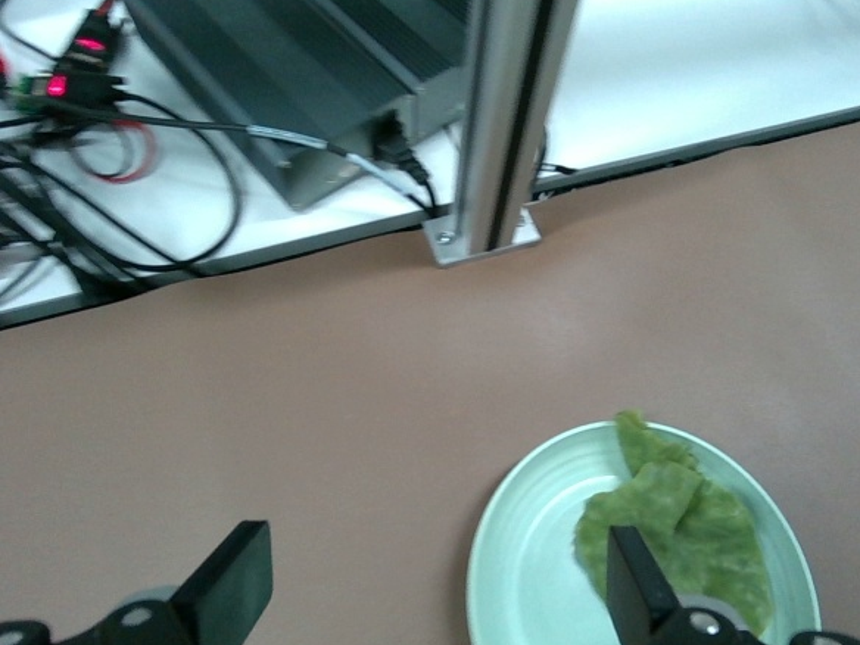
### What lateral correction lines the TCP up with the mint green plate at (x=541, y=629), in millimeters? A rough figure will do. Return JSON. Positive means left.
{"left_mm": -47}

### Before grasping, in my camera's picture, do I need to go up or down to point straight at the mint green plate at (x=541, y=629)? Return JSON.
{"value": "down"}

### What is the distance between the camera and the mint green plate at (x=541, y=629), in millimeters? A rough figure will do. Return JSON.
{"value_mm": 320}

